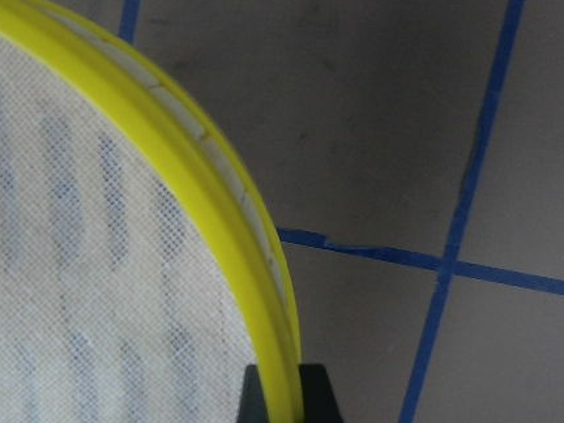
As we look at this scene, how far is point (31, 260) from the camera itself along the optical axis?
0.15m

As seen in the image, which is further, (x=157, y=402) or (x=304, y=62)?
(x=304, y=62)

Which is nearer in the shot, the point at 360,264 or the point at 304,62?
the point at 304,62

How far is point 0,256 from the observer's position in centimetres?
15.2

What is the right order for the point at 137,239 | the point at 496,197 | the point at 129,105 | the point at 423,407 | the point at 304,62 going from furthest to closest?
the point at 423,407 > the point at 496,197 > the point at 304,62 > the point at 137,239 > the point at 129,105

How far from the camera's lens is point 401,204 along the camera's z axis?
40.4 cm

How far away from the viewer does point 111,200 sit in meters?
0.15

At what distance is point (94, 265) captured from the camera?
0.15 meters

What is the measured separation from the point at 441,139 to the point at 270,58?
123mm

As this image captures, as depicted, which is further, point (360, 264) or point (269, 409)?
point (360, 264)

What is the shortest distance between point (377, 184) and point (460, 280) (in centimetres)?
8.7

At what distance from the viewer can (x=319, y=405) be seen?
5.41 inches

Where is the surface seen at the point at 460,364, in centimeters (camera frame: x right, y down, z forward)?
(12.2, 10.5, 43.1)

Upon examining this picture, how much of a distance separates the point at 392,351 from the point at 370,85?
182 millimetres

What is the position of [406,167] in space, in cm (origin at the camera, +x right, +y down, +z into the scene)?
(8.1, -2.9, 39.9)

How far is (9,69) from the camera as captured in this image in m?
0.14

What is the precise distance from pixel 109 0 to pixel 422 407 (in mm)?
345

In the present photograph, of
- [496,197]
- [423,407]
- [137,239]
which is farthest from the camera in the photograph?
[423,407]

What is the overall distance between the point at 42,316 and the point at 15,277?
1.3cm

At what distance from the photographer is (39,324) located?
0.16 metres

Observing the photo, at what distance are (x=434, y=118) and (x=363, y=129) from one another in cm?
4.6

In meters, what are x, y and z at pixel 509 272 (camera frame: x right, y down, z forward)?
(0.152, 0.040, 0.419)

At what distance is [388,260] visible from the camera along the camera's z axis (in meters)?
0.41
